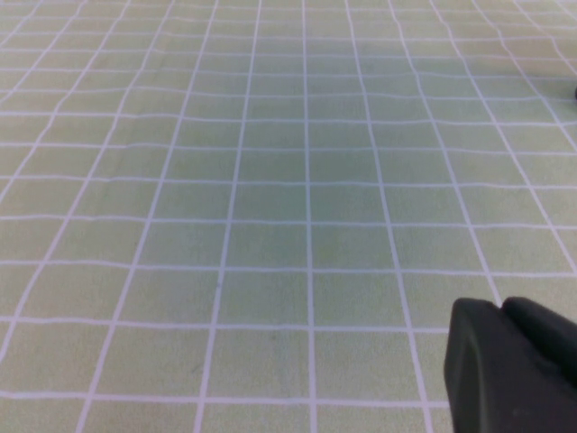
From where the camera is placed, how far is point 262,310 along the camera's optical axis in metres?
0.28

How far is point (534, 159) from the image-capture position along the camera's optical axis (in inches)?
14.29

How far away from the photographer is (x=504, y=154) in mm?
369

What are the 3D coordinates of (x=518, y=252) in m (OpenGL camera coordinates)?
(0.123, -0.016, -0.299)

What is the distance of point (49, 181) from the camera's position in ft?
1.23

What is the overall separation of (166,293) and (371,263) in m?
0.11

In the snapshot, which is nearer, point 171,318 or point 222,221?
point 171,318

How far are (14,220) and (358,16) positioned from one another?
0.38 metres

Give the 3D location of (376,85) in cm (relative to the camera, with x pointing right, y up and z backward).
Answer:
(7.0, 11.2, -44.9)

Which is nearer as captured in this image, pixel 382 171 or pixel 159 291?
pixel 159 291

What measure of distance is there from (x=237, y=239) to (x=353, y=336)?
9.5 cm

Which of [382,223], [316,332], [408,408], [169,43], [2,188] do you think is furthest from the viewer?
[169,43]

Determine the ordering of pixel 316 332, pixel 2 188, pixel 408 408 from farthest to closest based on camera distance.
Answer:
pixel 2 188 > pixel 316 332 > pixel 408 408

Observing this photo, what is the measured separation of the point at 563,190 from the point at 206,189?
22.2cm

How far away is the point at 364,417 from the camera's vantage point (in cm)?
23.2

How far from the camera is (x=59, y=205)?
35.6cm

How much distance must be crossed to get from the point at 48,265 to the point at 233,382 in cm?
13.9

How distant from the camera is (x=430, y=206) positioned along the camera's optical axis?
33.3cm

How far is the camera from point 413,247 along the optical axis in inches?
12.10

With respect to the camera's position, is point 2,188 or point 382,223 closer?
point 382,223

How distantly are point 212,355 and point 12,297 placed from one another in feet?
0.40

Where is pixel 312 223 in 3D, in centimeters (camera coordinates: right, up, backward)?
(1.3, -0.1, -32.8)

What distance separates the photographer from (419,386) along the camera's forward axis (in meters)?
0.24
